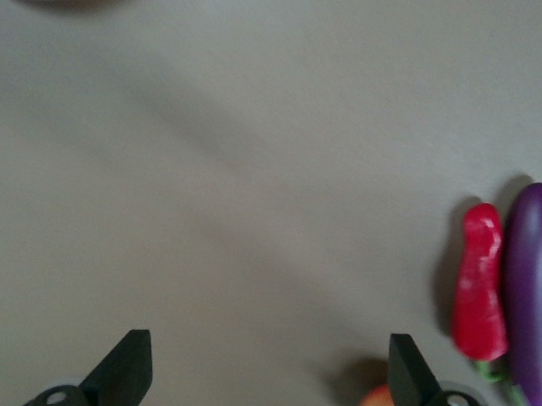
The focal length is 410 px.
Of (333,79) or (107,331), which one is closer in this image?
(333,79)

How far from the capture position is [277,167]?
0.331 meters

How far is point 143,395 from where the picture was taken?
0.144 m

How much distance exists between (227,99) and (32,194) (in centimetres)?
18.8

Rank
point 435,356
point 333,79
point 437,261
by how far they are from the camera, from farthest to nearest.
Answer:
point 435,356 → point 437,261 → point 333,79

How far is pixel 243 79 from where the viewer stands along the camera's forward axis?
0.315m

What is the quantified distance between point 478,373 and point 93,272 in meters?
0.370

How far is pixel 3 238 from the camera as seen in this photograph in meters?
0.369

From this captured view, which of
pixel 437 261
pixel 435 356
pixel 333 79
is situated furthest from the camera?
pixel 435 356

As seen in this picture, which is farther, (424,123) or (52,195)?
(52,195)

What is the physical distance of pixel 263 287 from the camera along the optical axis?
1.186 feet

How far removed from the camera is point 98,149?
34.0cm

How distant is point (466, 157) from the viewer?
31.5cm

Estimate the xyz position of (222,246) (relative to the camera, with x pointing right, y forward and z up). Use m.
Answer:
(-0.041, 0.354, -0.037)

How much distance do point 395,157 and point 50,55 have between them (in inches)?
11.10

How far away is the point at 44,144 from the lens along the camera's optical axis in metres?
0.342

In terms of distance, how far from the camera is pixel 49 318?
38.8 cm

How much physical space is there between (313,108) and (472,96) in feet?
0.406

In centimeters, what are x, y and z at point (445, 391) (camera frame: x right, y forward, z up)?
(4.8, 10.7, -5.2)

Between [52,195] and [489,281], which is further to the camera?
[52,195]

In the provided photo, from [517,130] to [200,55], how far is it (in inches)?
10.01

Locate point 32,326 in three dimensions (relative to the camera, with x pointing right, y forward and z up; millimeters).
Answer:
(-224, 392, -117)

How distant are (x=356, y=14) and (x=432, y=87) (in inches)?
3.13
